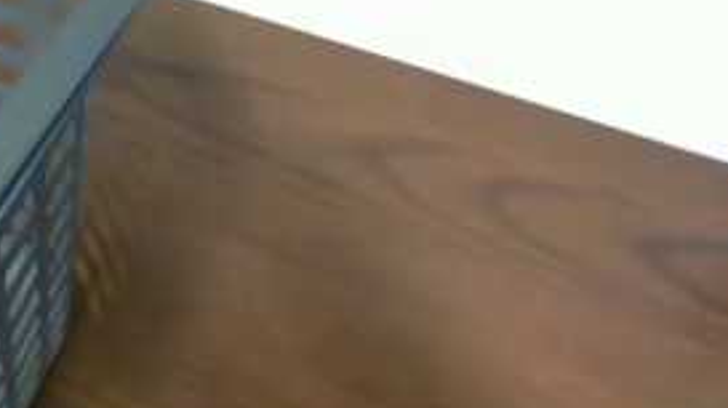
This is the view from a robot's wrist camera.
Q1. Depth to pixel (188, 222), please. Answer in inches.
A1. 22.1 inches

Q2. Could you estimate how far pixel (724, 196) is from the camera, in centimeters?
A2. 66.9 centimeters

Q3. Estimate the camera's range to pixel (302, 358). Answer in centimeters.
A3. 51.8 centimeters

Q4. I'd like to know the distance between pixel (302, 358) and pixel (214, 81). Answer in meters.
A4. 0.233 meters

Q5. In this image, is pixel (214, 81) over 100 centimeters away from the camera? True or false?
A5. false

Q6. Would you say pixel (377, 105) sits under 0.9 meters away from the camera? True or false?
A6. true

